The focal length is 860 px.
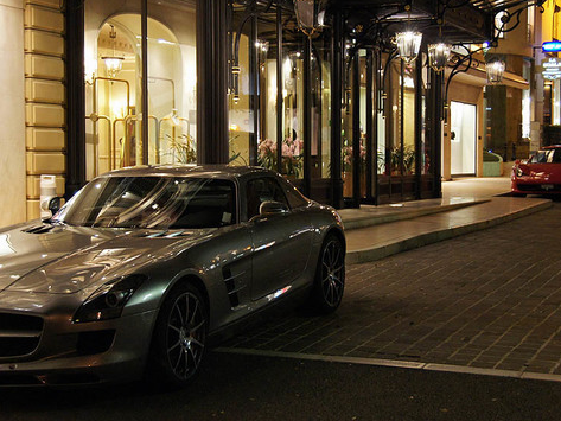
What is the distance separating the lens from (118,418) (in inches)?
197

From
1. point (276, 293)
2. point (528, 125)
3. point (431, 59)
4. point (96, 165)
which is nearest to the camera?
point (276, 293)

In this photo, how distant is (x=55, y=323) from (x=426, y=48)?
17.6 metres

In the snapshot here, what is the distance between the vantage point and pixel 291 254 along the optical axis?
721 centimetres

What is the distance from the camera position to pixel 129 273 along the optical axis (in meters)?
5.31

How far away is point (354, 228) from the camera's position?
1486cm

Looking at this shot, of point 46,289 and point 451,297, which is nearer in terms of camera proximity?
point 46,289

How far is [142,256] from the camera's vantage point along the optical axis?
5586 mm

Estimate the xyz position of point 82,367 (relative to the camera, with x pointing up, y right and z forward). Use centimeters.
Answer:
(-91, -115, 501)

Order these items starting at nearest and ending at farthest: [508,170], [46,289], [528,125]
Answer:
[46,289], [508,170], [528,125]

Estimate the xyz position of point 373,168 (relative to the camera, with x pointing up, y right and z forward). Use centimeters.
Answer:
(89, 199, 1836)

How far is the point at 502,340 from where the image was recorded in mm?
6952

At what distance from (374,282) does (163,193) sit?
152 inches

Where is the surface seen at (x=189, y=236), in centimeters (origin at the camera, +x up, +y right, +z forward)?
(-19, -65, 613)

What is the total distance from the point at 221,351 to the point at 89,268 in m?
1.63

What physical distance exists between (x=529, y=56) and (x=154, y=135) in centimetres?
3170

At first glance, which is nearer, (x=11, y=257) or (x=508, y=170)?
(x=11, y=257)

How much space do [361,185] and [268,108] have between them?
3.91m

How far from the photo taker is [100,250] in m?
5.80

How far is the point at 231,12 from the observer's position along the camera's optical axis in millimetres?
13476

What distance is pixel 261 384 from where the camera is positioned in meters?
5.70

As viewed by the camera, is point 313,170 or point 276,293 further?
point 313,170

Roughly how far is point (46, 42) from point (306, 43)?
4980mm
